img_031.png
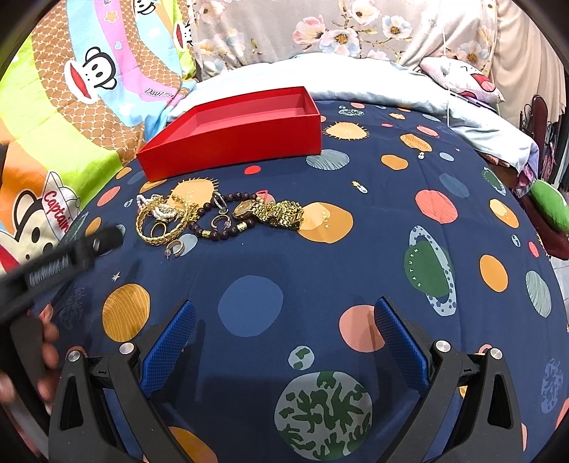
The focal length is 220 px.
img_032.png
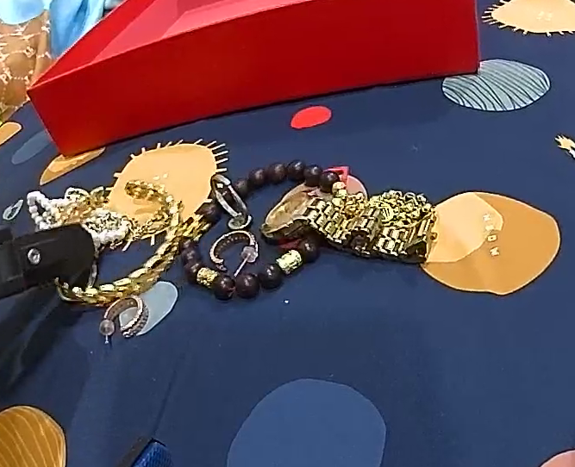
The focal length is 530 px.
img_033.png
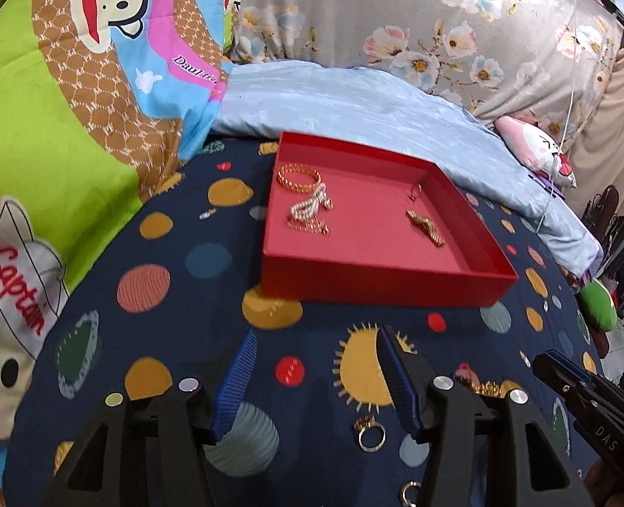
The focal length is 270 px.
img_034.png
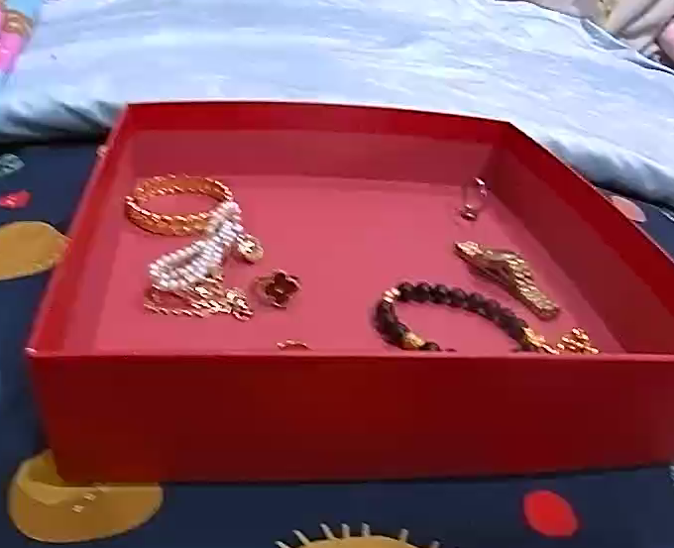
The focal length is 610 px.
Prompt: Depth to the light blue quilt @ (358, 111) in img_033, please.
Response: Close to 0.549 meters.

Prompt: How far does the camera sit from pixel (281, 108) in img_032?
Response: It's roughly 0.264 meters from the lens.

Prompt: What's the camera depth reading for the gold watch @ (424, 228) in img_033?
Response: Looks like 0.320 meters.

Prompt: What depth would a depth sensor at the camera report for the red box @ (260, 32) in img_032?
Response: Depth: 0.236 meters.

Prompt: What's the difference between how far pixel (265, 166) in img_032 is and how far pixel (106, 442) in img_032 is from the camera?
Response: Pixel (265, 166) in img_032 sits 0.078 meters further back.

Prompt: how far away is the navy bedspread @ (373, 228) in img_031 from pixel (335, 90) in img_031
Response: About 0.408 meters, straight-line.

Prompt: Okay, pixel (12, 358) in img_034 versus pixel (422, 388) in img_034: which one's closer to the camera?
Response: That's pixel (422, 388) in img_034.

